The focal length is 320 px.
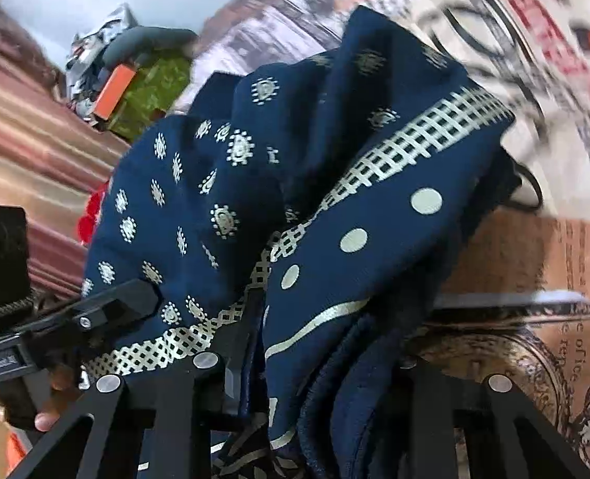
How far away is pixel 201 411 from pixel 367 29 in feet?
0.443

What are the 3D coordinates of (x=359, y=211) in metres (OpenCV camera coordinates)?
(0.018, -0.008, 0.087)

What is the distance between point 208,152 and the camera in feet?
0.385

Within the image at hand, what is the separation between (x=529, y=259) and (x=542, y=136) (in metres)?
0.081

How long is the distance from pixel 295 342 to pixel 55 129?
1988 mm

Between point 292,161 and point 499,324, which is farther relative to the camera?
point 499,324

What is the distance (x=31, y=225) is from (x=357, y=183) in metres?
1.809

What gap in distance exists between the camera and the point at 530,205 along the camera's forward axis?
0.484ft

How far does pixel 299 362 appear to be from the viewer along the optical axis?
7.8 cm

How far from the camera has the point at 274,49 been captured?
1.374ft

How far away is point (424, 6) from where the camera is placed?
265 millimetres

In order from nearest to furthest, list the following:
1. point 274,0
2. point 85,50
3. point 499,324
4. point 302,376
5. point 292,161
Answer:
point 302,376
point 292,161
point 499,324
point 274,0
point 85,50

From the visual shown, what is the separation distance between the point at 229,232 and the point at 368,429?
0.257ft

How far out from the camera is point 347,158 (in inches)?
4.12

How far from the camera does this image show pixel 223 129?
115 millimetres

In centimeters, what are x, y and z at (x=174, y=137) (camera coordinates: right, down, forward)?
(-5.0, -4.2, 12.1)

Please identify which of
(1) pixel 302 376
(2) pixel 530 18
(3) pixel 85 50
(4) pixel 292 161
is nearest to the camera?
(1) pixel 302 376

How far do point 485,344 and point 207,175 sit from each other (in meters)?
0.156

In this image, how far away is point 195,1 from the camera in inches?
46.23

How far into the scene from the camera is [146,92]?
4.359 feet

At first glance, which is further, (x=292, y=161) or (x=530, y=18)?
(x=530, y=18)

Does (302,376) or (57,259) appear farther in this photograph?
(57,259)

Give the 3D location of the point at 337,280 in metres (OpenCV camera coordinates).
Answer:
(0.011, 0.010, 0.081)
